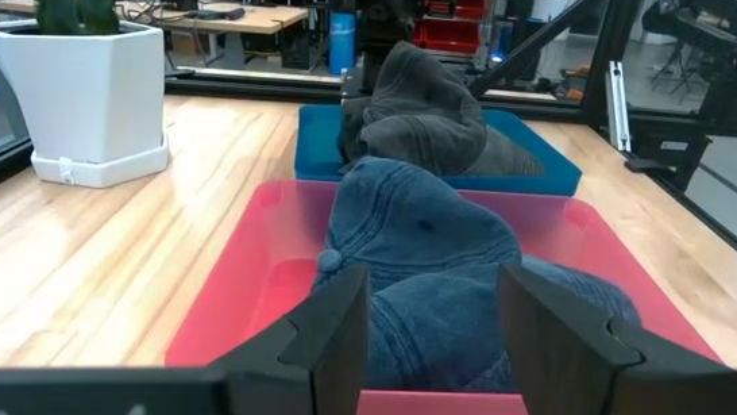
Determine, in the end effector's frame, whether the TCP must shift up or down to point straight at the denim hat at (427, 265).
down
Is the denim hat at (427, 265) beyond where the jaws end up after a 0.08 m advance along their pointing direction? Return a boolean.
true
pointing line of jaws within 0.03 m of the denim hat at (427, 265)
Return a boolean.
false
